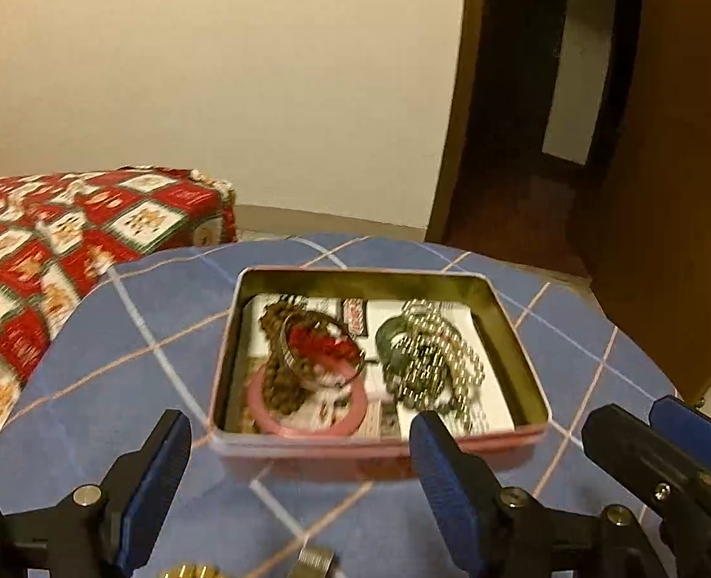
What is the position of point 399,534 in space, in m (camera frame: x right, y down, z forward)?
(0.029, 0.136, 0.191)

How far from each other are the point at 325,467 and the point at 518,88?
305.0 cm

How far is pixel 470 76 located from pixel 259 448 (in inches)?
52.14

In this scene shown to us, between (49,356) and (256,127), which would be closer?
(49,356)

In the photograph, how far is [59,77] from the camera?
1.11m

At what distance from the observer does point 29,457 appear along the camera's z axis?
17.2cm

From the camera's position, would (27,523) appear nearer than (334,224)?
Yes

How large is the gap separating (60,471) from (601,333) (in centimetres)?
46.0

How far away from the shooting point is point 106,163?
4.526ft

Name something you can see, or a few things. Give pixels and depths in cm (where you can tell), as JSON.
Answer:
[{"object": "pink bangle", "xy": [295, 426]}, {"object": "pale bead strand", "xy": [436, 365]}, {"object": "open metal tin", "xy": [513, 346], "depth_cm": 26.5}]

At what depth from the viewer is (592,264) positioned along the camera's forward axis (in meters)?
1.62

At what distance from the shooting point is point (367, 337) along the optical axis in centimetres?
31.1

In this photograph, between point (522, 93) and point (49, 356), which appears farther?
point (522, 93)

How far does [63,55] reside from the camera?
105.8 centimetres

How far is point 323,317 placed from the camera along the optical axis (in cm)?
28.1

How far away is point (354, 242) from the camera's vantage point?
1.323 feet

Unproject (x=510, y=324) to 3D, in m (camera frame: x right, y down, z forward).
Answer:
(0.113, 0.024, 0.271)

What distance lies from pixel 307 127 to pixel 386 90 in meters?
0.31
